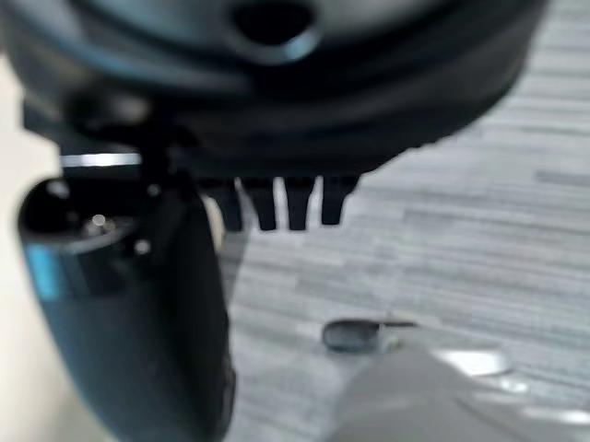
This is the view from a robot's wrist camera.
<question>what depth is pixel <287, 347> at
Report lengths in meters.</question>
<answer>0.61</answer>
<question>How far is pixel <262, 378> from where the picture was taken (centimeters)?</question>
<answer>61</answer>
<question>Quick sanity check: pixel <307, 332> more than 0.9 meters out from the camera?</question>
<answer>No.</answer>
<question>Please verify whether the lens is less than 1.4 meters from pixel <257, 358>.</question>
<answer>Yes.</answer>
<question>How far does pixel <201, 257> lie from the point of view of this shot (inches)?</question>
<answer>3</answer>
